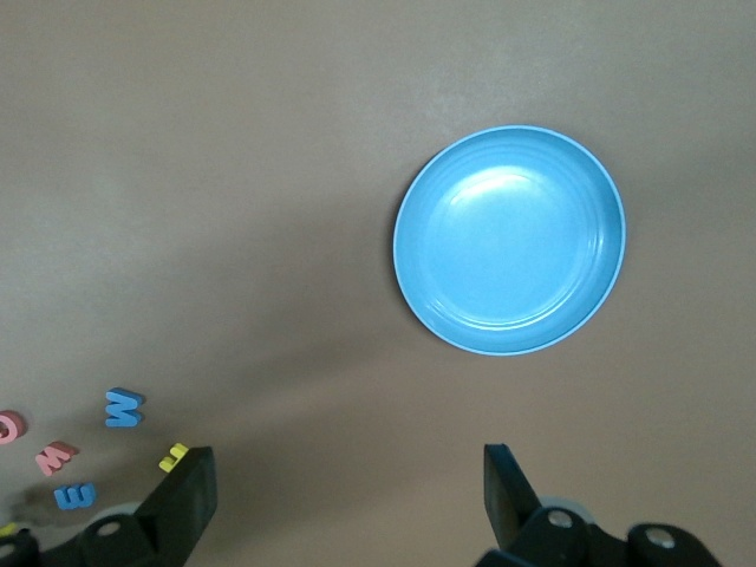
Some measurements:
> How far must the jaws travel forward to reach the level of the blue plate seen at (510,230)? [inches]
9.9
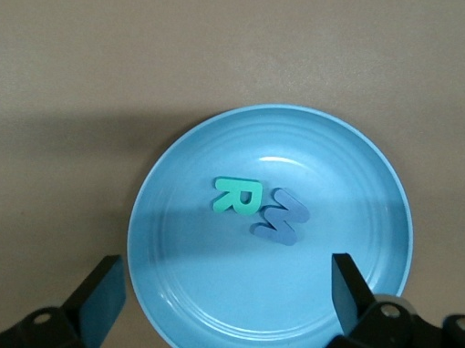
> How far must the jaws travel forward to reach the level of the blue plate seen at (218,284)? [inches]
3.6
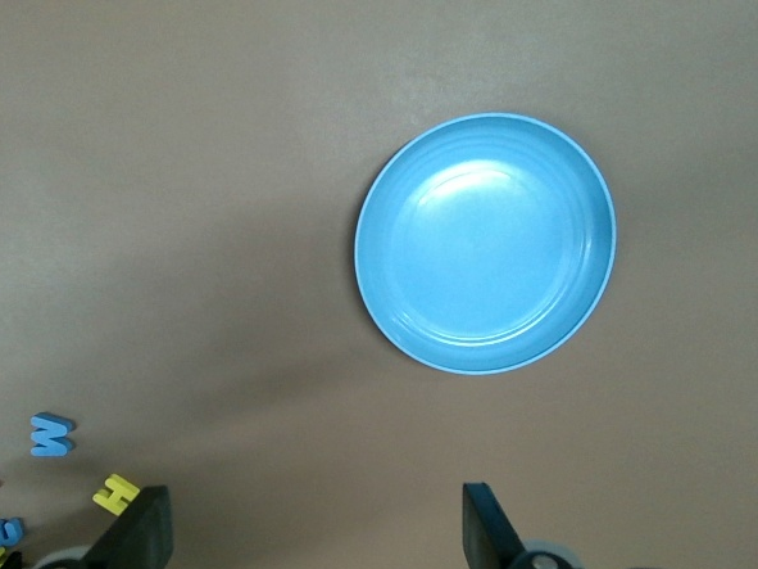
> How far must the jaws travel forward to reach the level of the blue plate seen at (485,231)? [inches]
9.3
